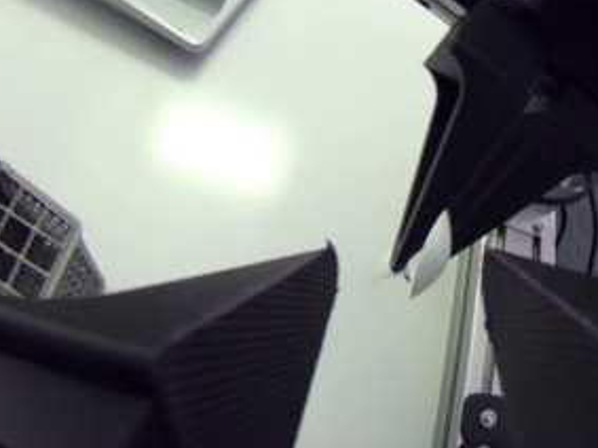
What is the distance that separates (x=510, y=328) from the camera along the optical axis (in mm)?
81

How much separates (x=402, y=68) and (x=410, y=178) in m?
0.134

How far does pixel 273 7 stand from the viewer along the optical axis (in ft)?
1.558

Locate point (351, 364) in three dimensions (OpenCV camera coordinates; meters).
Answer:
(0.037, 0.112, 0.368)

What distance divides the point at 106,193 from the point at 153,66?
129mm

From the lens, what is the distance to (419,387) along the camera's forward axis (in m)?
0.372

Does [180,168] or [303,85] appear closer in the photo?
[180,168]

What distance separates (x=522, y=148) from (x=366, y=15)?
1.385ft

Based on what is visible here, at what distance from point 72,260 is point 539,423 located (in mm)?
241

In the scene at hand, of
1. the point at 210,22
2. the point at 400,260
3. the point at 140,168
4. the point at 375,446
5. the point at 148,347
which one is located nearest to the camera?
the point at 148,347

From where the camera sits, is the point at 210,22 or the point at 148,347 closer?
the point at 148,347

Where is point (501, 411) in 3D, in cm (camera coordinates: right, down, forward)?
(14.4, 15.0, 32.5)

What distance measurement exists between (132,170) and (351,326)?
0.216 meters

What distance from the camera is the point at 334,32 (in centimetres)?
48.3

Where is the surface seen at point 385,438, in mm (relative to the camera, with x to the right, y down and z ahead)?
(58, 172, 351)

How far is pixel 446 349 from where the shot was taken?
15.30 inches

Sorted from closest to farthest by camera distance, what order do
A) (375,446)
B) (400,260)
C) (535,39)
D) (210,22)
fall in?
(535,39) → (400,260) → (375,446) → (210,22)

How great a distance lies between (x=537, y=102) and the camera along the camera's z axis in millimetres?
142

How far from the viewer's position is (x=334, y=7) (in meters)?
0.497

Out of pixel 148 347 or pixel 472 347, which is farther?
pixel 472 347

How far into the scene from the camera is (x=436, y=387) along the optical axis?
0.376 m

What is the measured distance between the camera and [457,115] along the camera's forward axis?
138 millimetres

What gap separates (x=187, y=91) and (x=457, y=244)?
1.073 ft
